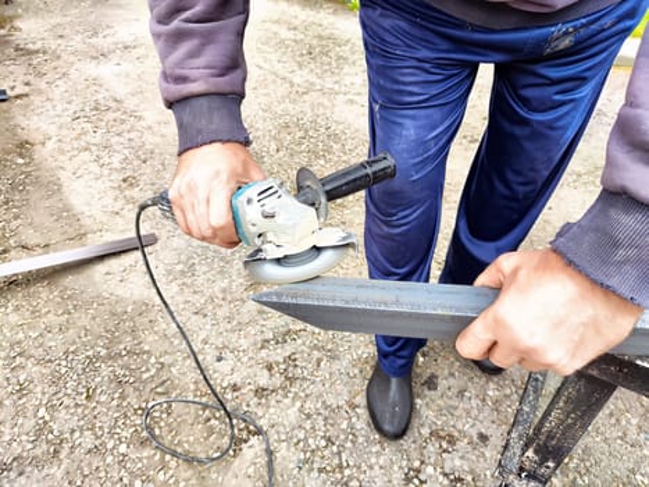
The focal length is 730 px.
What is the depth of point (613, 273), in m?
0.685
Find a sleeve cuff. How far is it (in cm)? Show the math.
Pixel: (209, 121)
Opposite edges: (175, 121), (242, 120)
Size in pixels = sqrt((242 - 175)**2 + (121 - 120)**2) = 67 px
Physical size ~ 8.4 cm
Depth = focal length * physical size / size in pixels = 730 * 8.4 / 67 = 91.5 cm
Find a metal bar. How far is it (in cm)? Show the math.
Pixel: (563, 425)
Opposite edges: (527, 477), (595, 377)
Size in pixels = sqrt((595 - 527)**2 + (477 - 377)**2) = 121 px
Physical size ~ 16.4 cm
Depth = focal length * physical size / size in pixels = 730 * 16.4 / 121 = 98.9 cm
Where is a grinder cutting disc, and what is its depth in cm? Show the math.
Pixel: (296, 265)
Opposite edges: (250, 274), (355, 245)
Size in pixels = sqrt((355 - 250)**2 + (274 - 245)**2) = 109 px
Physical size ~ 12.7 cm
Depth = focal length * physical size / size in pixels = 730 * 12.7 / 109 = 85.1 cm
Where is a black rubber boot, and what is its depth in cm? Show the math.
Pixel: (389, 402)
Opposite edges: (377, 362), (395, 438)
Size in pixels = sqrt((395 - 377)**2 + (438 - 362)**2) = 78 px
Physical size ~ 14.0 cm
Depth = focal length * physical size / size in pixels = 730 * 14.0 / 78 = 131.0 cm
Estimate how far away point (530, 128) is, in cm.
103.4
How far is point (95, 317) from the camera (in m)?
1.529
